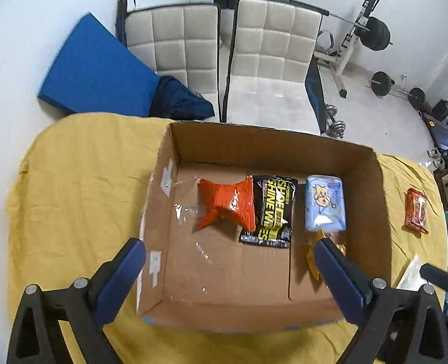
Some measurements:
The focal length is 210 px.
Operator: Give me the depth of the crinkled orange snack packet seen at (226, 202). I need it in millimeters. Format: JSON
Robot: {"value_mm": 288}
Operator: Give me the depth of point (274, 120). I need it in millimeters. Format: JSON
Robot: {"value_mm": 822}
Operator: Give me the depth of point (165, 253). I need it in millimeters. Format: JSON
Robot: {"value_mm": 295}
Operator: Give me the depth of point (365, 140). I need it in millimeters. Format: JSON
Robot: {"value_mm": 1371}
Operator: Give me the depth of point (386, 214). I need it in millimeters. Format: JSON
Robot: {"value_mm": 237}
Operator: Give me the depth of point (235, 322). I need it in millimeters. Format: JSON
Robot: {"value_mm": 206}
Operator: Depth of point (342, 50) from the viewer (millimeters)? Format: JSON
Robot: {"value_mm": 1475}
